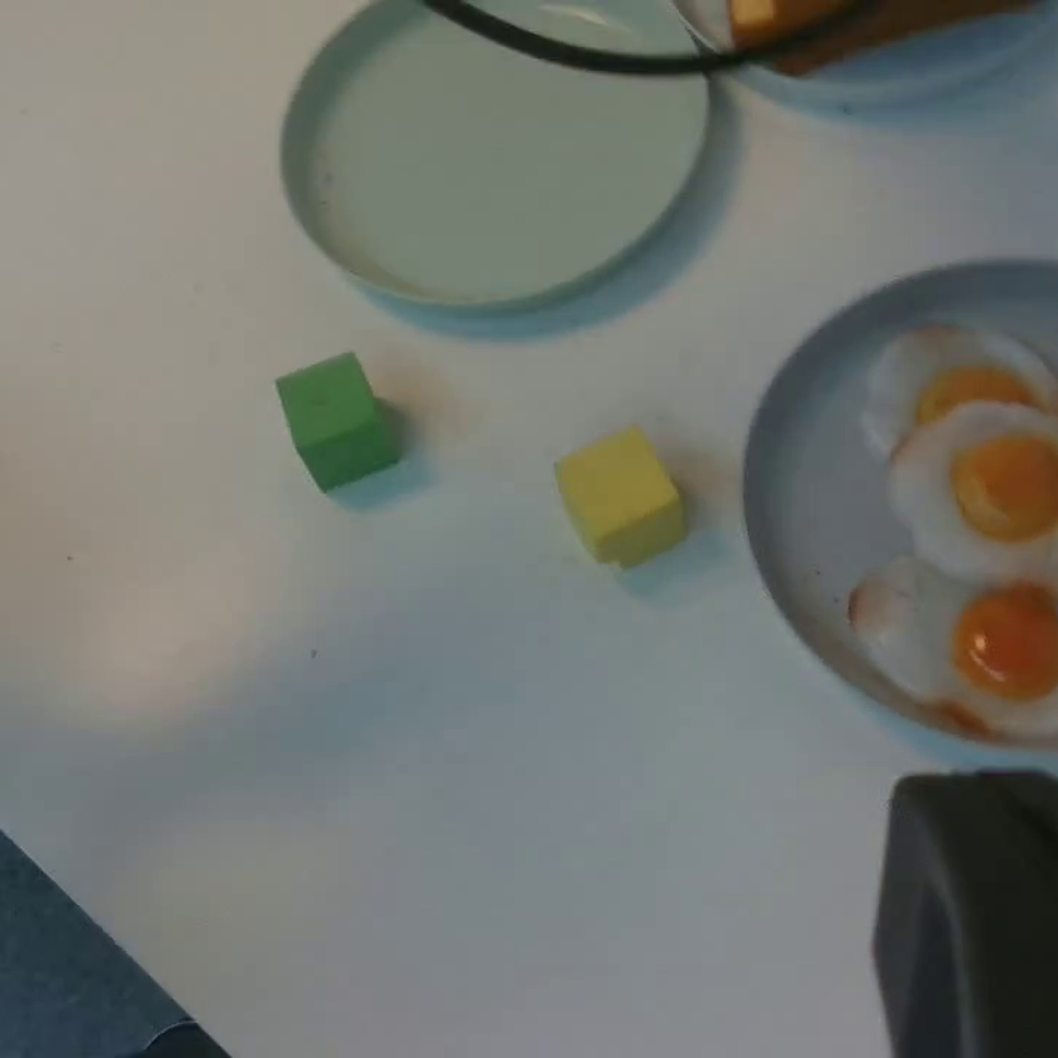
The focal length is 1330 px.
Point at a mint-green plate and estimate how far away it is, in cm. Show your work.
Position in the image: (488, 166)
Endpoints: (288, 115), (662, 219)
Size in the image = √((662 - 288)² + (219 - 115)²) = 388 px
True size ≈ 17.7 cm
Distance from the camera = focal length × true size / size in the image = 1330 × 17.7 / 388 = 60.7 cm
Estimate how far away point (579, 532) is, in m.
0.491
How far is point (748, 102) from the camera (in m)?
0.575
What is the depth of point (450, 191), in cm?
58.2
